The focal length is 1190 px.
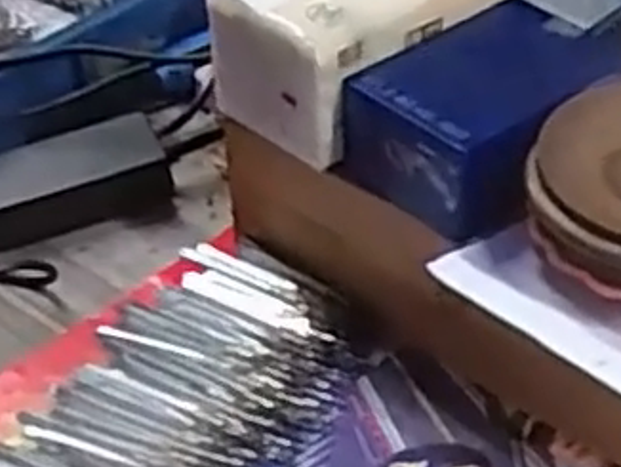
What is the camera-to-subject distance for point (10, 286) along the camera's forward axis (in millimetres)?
719

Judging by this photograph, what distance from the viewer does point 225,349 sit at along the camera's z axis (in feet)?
2.125

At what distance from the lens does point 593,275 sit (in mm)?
545

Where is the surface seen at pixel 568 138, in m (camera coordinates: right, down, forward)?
(0.127, -0.047, 0.576)

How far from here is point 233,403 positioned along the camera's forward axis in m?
0.627

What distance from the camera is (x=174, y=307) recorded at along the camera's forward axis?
675 mm

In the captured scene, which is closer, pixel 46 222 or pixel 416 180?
pixel 416 180

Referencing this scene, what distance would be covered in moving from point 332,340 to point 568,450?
144 mm

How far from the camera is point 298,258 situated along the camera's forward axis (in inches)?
28.23

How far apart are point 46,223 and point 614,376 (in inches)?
14.98

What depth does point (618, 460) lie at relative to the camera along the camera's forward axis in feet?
2.002

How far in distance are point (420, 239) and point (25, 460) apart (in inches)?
9.00

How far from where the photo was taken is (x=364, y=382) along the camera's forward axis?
2.157 feet

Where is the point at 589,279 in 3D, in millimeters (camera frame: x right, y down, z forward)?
(131, 21, 548)

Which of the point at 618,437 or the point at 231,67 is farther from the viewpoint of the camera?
the point at 231,67

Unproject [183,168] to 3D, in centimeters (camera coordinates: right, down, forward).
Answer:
(-8.3, -4.3, 80.2)

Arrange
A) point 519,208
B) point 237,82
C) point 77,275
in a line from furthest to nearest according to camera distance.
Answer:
point 77,275 > point 237,82 > point 519,208

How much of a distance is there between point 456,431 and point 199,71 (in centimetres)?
33.5

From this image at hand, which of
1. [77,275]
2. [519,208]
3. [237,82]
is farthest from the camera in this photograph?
[77,275]

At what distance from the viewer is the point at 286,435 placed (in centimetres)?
62.4

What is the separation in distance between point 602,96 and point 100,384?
29.8 centimetres

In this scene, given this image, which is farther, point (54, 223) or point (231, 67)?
point (54, 223)

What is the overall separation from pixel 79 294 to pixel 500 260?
0.273m
